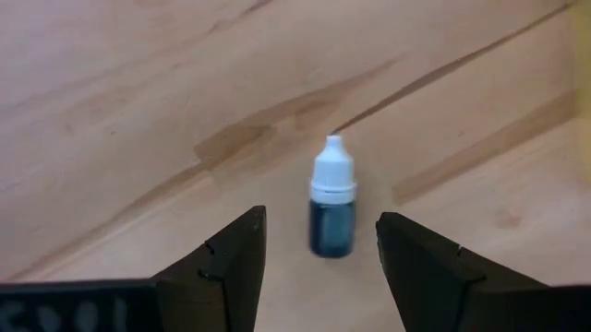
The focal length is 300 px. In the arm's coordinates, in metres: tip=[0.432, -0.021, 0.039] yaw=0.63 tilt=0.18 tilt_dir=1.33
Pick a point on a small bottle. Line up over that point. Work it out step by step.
Small bottle: pixel (333, 187)
Where the gripper would land: (322, 214)
Error right in the image ≈ 0.004 m
Error up in the image ≈ 0.011 m
Image right, in the arm's axes = (cos(yaw), sin(yaw)) = (cos(0.63), sin(0.63)) = (0.808, 0.589)
Image up, in the arm's axes = (-sin(yaw), cos(yaw)) = (-0.589, 0.808)
Move = error right × image right + error up × image up = 0.004 × (0.808, 0.589) + 0.011 × (-0.589, 0.808) = (-0.003, 0.011) m
Goal = tip + move = (0.432, -0.021) + (-0.003, 0.011) = (0.429, -0.010) m
Length of the move = √((-0.003)² + 0.011²) = 0.011 m
Lined up before moving (within 0.02 m)? 0.011 < 0.02, so yes
